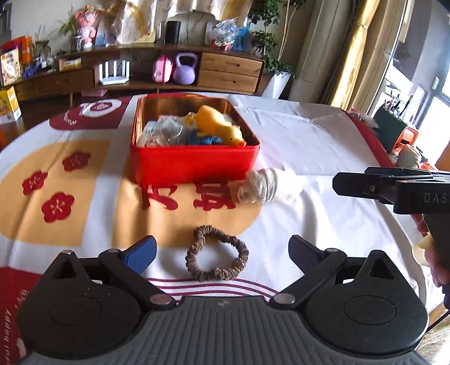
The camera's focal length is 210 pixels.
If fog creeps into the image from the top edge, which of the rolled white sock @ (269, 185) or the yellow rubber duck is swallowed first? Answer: the yellow rubber duck
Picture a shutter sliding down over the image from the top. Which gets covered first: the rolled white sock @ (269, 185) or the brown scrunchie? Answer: the rolled white sock
